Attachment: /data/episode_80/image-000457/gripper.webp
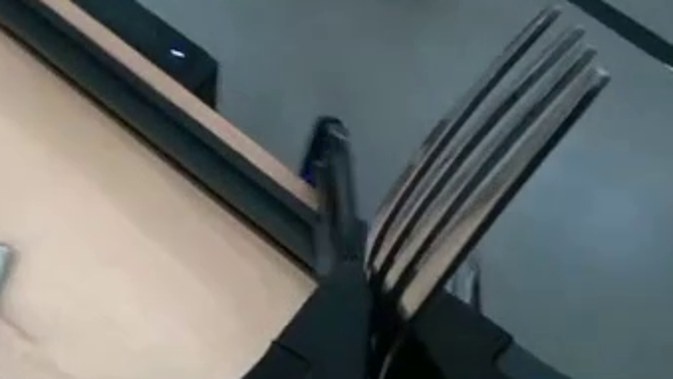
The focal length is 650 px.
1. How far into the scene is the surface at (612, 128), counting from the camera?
148 cm.
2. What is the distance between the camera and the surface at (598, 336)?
127 cm.
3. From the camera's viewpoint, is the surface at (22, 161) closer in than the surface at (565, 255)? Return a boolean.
True
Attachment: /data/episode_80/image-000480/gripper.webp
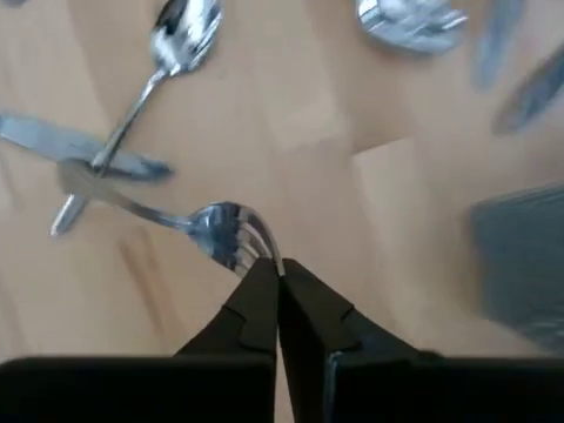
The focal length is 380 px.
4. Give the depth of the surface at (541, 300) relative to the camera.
28 cm.
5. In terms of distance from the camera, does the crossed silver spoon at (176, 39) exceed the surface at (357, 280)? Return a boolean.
False
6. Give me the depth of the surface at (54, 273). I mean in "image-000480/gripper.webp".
23 cm.
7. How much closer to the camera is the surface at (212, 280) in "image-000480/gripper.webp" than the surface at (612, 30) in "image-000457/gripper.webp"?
136 cm.
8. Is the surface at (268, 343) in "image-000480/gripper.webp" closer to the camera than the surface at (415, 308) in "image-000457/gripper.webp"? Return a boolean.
True
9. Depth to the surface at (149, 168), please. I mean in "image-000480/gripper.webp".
23 cm.
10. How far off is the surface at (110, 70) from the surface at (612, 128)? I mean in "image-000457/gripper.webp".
138 cm.
